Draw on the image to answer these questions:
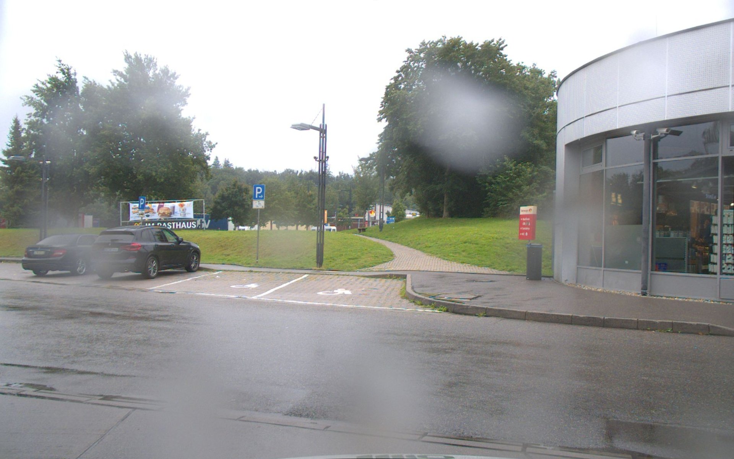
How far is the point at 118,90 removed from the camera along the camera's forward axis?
49.9 metres

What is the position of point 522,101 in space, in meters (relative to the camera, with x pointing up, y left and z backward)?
(8.15, -10.29, -42.45)

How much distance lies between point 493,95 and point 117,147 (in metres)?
30.5

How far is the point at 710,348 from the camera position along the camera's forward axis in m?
8.39

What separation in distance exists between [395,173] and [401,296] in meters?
33.6

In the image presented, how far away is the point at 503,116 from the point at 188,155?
94.3 feet

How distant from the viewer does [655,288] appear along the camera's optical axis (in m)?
13.9

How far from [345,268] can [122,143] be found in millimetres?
36085

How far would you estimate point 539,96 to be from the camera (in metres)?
43.5

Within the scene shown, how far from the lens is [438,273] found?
19005mm

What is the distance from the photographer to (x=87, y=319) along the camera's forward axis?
10416mm

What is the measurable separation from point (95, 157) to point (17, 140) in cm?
550

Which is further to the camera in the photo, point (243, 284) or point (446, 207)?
point (446, 207)

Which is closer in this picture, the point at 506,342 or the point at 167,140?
the point at 506,342

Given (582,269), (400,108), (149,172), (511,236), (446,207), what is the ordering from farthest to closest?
(149,172) → (446,207) → (400,108) → (511,236) → (582,269)

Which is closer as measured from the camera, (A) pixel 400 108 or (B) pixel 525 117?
(A) pixel 400 108

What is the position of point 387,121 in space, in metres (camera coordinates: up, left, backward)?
(7.36, -1.09, -45.49)

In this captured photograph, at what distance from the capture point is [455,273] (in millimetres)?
18818

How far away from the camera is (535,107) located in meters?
44.2

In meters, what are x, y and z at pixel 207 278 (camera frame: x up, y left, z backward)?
(-1.64, 5.45, -20.26)

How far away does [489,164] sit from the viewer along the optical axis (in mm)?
44612

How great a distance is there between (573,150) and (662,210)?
2.73m

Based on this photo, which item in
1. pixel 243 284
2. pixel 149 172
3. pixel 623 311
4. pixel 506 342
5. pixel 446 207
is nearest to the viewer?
pixel 506 342
